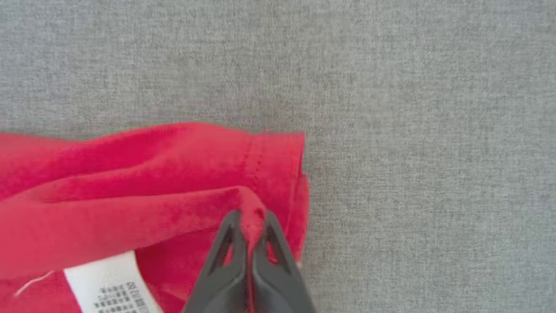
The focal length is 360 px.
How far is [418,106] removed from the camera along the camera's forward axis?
0.482 feet

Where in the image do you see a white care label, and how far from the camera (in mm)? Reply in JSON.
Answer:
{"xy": [117, 298], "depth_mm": 111}

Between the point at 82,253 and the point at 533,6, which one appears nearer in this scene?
the point at 82,253

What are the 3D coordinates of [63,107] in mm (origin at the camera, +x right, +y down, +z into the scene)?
(-88, -20, 142)

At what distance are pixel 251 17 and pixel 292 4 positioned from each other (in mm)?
18

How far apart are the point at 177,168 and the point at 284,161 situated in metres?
0.038

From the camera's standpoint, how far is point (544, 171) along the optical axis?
0.150 meters

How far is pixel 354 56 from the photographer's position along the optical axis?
148 mm

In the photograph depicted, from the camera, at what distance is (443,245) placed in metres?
0.147

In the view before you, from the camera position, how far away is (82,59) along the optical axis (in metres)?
0.144

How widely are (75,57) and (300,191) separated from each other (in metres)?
0.106

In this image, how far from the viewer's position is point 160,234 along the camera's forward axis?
0.113 m

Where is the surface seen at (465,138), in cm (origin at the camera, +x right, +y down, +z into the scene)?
(7.6, -0.7, 14.7)

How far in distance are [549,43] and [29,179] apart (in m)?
0.216

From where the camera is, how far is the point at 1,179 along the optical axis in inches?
5.18

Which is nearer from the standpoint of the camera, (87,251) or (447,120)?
(87,251)

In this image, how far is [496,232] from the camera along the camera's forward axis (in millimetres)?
148

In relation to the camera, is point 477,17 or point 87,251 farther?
point 477,17
